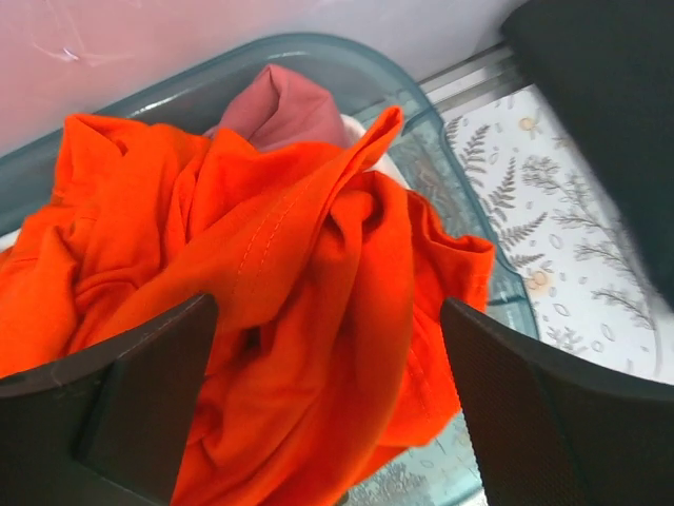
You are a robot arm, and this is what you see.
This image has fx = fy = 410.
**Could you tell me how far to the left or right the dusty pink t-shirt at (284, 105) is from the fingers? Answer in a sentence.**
The side-to-side move that centers the gripper on the dusty pink t-shirt at (284, 105) is 2.3 cm to the left.

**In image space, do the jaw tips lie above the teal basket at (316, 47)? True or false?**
False.

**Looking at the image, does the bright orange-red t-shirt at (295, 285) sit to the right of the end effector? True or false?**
false

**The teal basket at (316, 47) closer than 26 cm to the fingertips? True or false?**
true

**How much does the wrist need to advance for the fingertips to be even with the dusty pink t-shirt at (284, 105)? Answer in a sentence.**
For the fingertips to be even with the dusty pink t-shirt at (284, 105), the arm must advance 11.8 cm.

